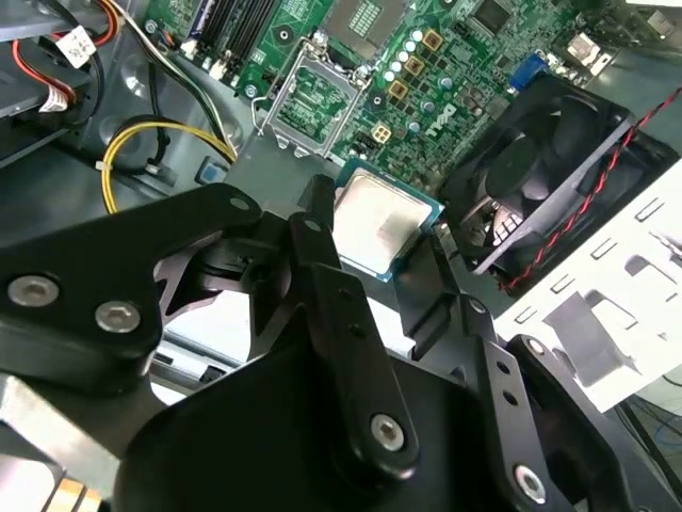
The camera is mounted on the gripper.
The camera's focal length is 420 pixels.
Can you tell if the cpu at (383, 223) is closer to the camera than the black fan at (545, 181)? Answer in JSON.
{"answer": true}
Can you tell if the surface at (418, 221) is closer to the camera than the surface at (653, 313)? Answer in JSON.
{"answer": true}
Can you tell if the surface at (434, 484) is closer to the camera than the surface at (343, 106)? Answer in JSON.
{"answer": true}
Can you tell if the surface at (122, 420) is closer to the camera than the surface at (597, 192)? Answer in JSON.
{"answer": true}
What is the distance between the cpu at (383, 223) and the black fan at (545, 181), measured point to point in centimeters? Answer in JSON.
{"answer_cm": 10.0}
